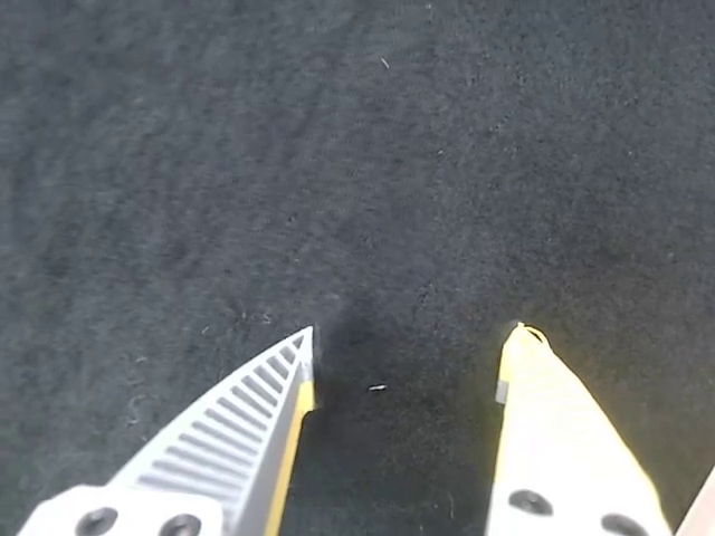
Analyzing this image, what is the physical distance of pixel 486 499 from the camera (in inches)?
5.64

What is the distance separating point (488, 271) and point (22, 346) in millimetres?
129

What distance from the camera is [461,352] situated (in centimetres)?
14.6

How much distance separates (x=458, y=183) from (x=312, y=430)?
0.270 feet

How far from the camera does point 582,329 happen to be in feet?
0.49

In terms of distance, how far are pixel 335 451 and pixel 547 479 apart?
7.3 cm

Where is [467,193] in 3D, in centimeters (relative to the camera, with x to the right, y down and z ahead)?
(3.6, -2.0, 15.1)

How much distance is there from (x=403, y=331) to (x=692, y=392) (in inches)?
3.55

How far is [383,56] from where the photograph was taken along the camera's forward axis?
0.498ft

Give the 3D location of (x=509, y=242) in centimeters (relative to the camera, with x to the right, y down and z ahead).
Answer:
(4.9, -0.6, 15.1)

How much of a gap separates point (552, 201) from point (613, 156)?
0.082 feet

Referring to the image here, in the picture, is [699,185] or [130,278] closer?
[130,278]

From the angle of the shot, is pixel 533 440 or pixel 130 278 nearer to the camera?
pixel 533 440

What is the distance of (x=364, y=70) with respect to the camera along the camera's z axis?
15.1 cm

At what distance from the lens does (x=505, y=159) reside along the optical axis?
153mm

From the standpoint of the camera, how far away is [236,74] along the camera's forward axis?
0.15 metres

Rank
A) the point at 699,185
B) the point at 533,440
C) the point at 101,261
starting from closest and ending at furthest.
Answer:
the point at 533,440
the point at 101,261
the point at 699,185

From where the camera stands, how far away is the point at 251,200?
0.470ft

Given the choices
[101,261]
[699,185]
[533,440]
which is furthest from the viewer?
[699,185]

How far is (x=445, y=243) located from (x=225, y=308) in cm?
6.5

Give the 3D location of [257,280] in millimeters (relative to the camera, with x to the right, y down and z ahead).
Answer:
(-25, 5, 141)

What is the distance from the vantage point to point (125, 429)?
0.13 m
